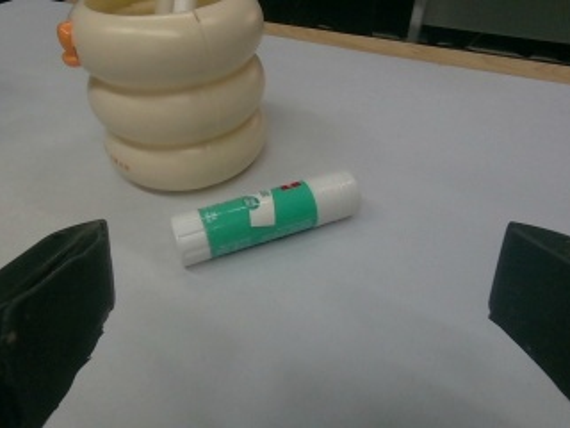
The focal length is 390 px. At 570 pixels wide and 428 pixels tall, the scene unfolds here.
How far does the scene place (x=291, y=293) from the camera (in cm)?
18.1

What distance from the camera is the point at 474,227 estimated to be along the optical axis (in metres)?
0.214

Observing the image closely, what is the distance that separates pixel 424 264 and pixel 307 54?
0.268m

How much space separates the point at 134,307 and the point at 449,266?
15.2cm

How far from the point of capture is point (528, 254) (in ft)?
0.258

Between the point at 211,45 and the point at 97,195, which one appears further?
the point at 97,195

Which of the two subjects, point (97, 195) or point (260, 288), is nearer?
point (260, 288)

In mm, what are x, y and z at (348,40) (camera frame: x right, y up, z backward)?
(75, 209, -471)

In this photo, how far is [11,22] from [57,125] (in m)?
0.300

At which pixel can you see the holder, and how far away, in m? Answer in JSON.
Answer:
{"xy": [175, 88], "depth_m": 0.184}

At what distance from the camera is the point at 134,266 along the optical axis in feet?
0.624

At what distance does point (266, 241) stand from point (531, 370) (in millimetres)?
125

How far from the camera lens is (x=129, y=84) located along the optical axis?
0.589 ft

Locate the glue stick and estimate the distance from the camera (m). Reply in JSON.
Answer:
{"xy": [266, 216], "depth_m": 0.187}

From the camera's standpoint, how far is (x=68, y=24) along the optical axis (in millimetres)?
179

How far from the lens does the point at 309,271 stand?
190 mm

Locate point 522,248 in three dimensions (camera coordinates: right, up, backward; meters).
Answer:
(0.047, -0.007, -0.080)

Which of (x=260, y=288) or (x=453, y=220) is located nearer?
(x=260, y=288)

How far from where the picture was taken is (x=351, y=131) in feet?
0.925
